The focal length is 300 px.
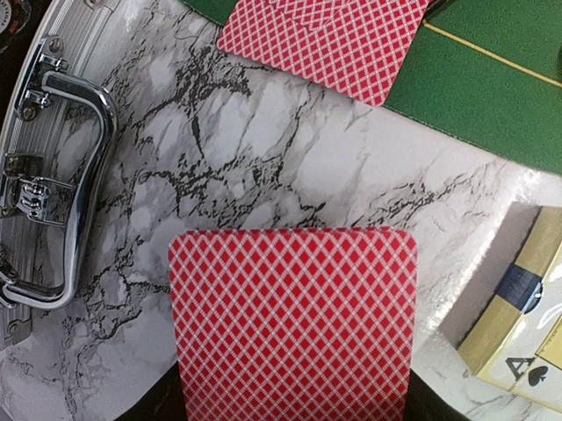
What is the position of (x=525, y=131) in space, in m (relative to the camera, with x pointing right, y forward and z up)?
(0.088, 0.081, 0.031)

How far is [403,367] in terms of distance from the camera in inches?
2.52

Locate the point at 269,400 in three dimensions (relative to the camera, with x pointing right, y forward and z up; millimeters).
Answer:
(-5, 68, -48)

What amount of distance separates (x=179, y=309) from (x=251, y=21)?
0.095 meters

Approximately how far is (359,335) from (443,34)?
0.334 ft

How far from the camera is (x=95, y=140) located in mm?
106

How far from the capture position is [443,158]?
89 mm

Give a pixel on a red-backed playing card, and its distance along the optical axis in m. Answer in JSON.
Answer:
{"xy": [294, 324], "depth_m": 0.067}

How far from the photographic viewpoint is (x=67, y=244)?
100mm

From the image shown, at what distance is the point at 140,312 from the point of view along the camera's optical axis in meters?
0.112

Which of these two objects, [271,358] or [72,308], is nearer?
[271,358]

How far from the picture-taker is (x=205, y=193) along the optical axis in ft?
0.333

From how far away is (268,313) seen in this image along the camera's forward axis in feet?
0.221

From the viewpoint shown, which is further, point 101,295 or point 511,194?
point 101,295

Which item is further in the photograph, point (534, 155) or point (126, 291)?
point (126, 291)

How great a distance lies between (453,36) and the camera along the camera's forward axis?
0.081 metres

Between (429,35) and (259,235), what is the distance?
0.089 m

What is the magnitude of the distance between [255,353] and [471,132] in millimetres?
96
